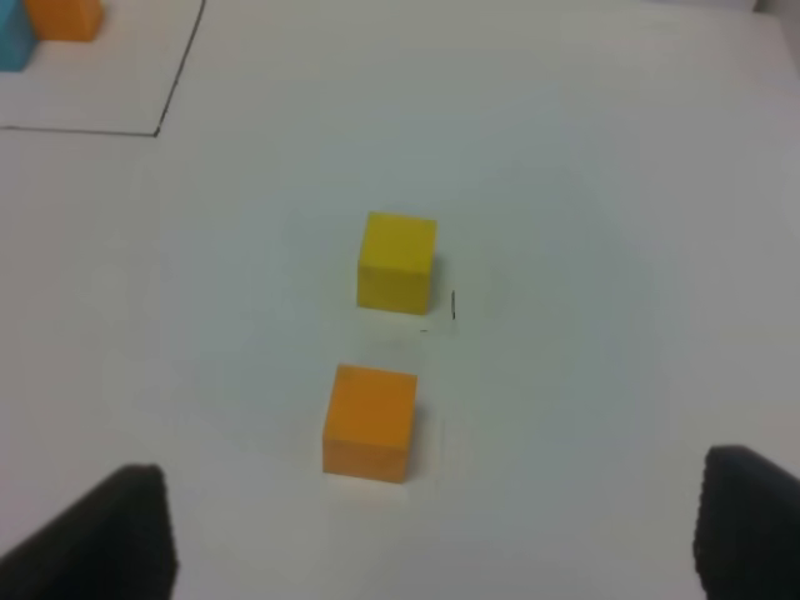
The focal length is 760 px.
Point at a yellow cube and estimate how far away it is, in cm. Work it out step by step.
Location: (398, 260)
Opposite edges: (390, 310), (402, 217)
Size in the image = √((402 - 390)² + (310 - 217)²) = 94 px
Actual size ≈ 5.5 cm
Distance = focal length · actual size / size in the image = 760 · 5.5 / 94 = 44.5 cm
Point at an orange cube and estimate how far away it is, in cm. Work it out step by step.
Location: (370, 421)
Opposite edges: (361, 478), (376, 369)
Size in the image = √((376 - 361)² + (478 - 369)²) = 110 px
Actual size ≈ 5.6 cm
Distance = focal length · actual size / size in the image = 760 · 5.6 / 110 = 38.7 cm
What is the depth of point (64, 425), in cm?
39.5
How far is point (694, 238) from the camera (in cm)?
50.8
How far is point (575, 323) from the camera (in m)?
0.459
